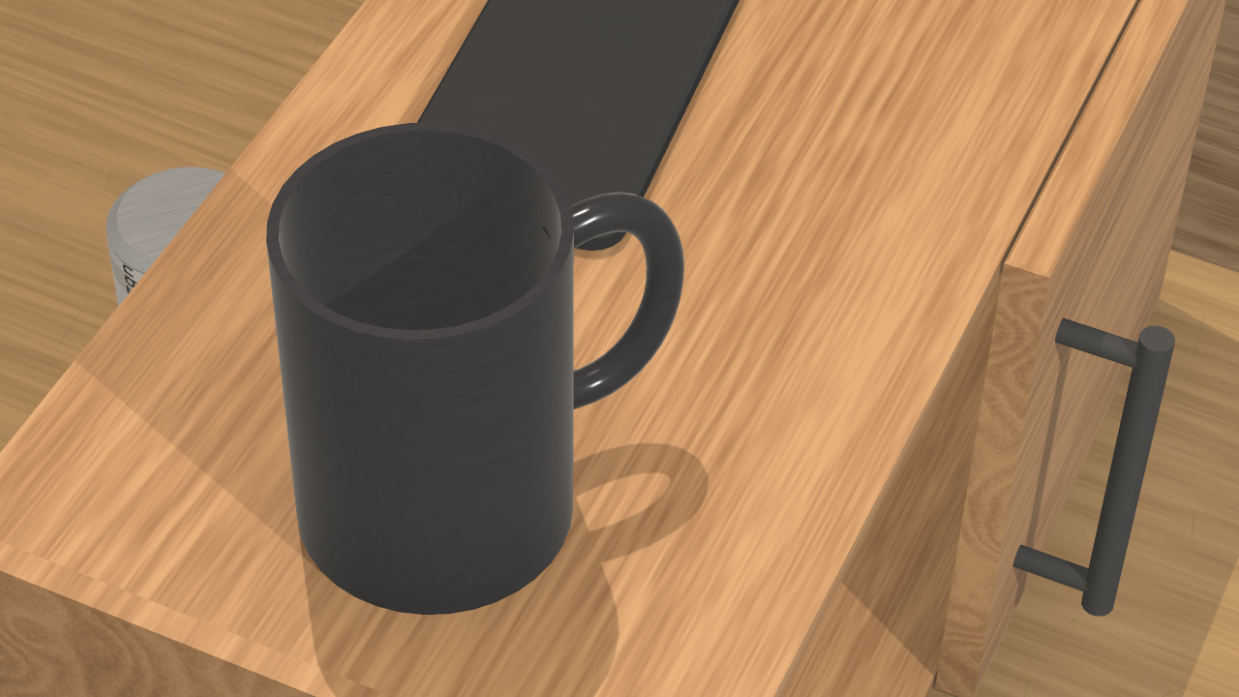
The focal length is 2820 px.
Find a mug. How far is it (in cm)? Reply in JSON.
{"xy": [452, 411], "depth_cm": 67.7}
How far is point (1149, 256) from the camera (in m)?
1.033
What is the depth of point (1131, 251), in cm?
97.8
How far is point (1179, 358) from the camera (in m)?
1.091
